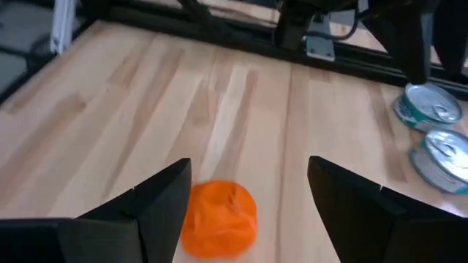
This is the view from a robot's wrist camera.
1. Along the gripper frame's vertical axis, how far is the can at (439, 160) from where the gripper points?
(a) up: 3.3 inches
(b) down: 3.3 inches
(b)
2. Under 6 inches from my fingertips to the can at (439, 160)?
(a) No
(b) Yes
(a)
